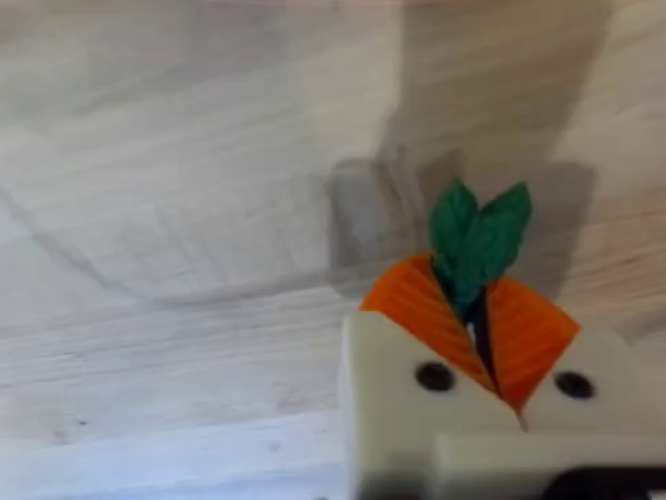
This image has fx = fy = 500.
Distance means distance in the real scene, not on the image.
Could you work out the distance between the point at (344,102) and the point at (362,38)?
About 2.4 cm.

Estimate depth: the point at (576,84).
About 18.6 cm.

Let me know the depth of the point at (219,153).
About 20.6 cm.

what depth is the point at (362,38) at
About 18.0 cm.

